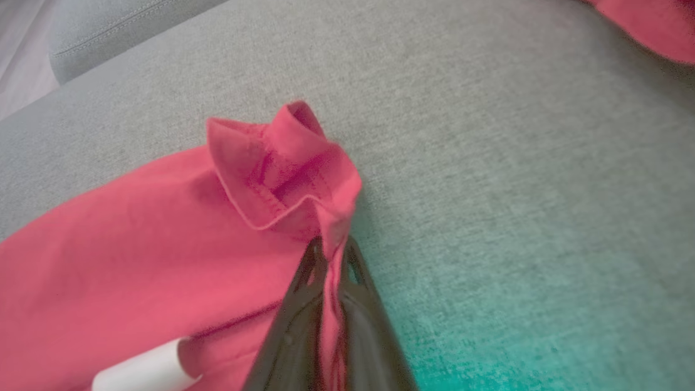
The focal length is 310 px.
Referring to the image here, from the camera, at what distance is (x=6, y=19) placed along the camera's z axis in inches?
68.50

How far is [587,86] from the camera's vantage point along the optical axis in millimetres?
118

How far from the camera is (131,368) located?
0.241ft

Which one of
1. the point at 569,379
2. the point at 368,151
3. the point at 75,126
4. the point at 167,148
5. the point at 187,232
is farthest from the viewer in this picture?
the point at 75,126

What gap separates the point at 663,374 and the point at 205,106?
7.61 inches

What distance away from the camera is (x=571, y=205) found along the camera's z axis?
97 millimetres

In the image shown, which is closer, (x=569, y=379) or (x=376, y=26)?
(x=569, y=379)

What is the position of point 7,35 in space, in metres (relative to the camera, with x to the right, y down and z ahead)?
(-1.885, -0.901, 1.561)

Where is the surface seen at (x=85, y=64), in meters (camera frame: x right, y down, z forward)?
(-0.342, -0.173, 0.386)

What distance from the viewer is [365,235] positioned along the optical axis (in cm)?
10.4

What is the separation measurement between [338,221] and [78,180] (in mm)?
149

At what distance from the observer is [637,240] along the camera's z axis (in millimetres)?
89

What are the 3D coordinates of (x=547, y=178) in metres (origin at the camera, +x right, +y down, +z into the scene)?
(0.064, -0.005, 0.103)

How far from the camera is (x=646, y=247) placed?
0.289ft

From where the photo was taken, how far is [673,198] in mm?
93

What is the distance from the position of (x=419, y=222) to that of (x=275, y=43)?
0.436ft

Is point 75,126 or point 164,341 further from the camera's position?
point 75,126

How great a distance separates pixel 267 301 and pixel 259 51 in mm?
141

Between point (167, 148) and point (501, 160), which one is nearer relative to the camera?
point (501, 160)

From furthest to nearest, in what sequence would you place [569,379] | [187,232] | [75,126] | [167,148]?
1. [75,126]
2. [167,148]
3. [187,232]
4. [569,379]

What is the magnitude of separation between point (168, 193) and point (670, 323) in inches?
5.88

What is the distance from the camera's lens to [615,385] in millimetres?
74

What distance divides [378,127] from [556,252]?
73 millimetres
